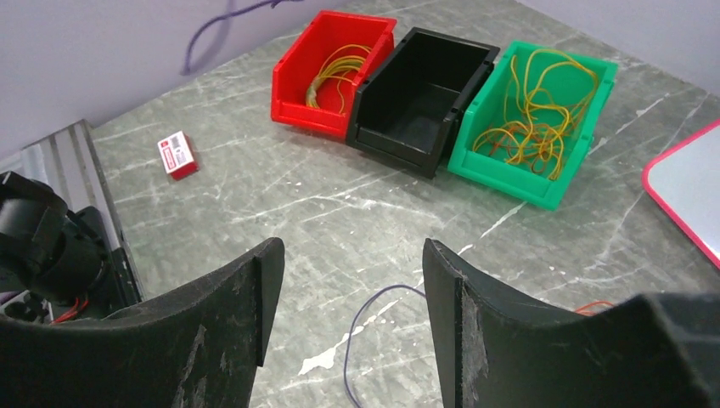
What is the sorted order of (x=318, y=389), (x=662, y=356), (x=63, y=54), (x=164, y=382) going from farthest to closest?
1. (x=63, y=54)
2. (x=318, y=389)
3. (x=164, y=382)
4. (x=662, y=356)

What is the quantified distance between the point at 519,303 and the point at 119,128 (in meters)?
0.66

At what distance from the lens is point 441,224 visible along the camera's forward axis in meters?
0.41

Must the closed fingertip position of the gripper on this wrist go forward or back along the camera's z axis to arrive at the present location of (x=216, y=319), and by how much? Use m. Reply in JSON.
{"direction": "back", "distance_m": 0.066}

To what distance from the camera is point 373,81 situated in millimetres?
437

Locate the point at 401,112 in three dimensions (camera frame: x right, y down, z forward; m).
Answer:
(0.048, -0.124, 0.510)

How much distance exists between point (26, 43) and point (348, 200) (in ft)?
1.55

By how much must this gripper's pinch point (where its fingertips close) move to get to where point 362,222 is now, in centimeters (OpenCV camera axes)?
(0.1, 0.4, 27.3)

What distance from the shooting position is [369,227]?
41.8cm

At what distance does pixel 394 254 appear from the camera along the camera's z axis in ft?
1.30

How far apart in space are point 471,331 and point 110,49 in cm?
65.8

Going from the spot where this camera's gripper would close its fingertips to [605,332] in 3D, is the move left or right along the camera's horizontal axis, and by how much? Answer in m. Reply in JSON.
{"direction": "right", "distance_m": 0.033}

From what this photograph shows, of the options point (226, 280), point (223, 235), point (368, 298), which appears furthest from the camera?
point (223, 235)

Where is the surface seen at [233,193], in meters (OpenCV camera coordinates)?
(-0.169, -0.011, 0.468)

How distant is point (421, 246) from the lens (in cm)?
39.8

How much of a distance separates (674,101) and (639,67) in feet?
0.24

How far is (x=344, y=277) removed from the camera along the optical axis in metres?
0.39

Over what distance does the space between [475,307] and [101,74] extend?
2.200ft

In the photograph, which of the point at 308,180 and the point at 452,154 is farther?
the point at 308,180

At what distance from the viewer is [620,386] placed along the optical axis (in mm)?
39

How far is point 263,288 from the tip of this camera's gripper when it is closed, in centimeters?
4.1

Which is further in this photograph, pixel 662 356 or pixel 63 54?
pixel 63 54

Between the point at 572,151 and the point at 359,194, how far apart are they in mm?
231

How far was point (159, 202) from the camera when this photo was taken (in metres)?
0.47

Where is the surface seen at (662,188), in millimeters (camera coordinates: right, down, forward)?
(307, -14, 378)

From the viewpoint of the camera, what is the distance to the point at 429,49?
49.1 centimetres
